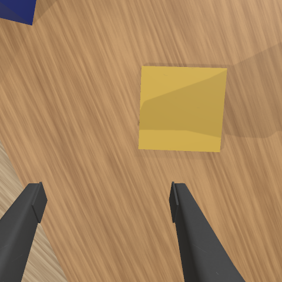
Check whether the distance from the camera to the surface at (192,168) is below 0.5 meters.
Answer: Yep.
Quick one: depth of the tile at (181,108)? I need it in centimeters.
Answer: I'd say 17.5 centimeters.
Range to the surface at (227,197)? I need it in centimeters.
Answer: Around 18.8 centimeters.
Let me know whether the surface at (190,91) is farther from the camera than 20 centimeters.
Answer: Nope.
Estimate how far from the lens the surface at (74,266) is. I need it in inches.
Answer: About 7.7 inches.
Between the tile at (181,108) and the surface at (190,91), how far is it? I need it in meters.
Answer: Estimated: 0.013 meters.
